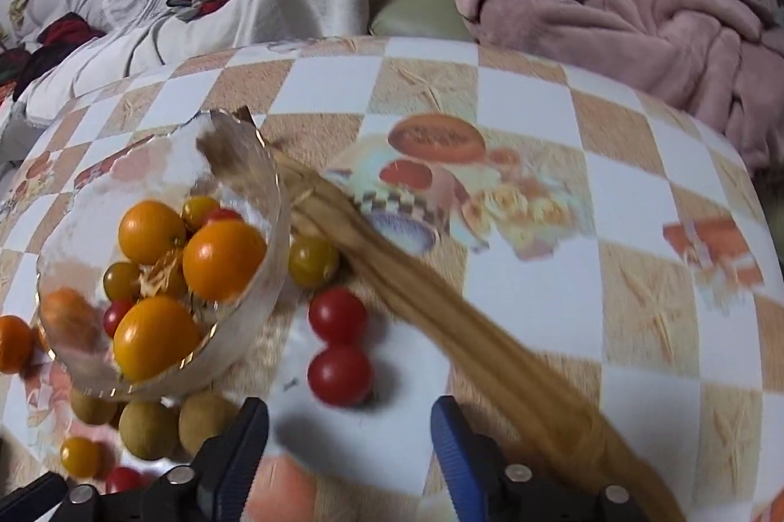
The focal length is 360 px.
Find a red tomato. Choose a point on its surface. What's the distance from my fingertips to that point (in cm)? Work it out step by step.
Where the fingertips would meet: pixel (351, 413), depth: about 12.9 cm
Red tomato: pixel (335, 313), depth: about 12.7 cm
Forward = object depth - fingertip depth = 12.7 - 12.9 = -0.2 cm
Right of the fingertips: about -0.6 cm
Down from the fingertips: about -3.7 cm
Distance = sqrt(forward^2 + right^2 + down^2) = sqrt((-0.2)^2 + (-0.6)^2 + (-3.7)^2) = 3.8 cm
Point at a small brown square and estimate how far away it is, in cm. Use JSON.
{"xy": [616, 132], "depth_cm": 15.9}
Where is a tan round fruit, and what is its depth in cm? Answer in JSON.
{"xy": [206, 412], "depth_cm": 11.6}
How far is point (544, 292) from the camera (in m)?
0.136
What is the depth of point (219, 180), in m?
0.172
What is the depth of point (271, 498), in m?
0.121
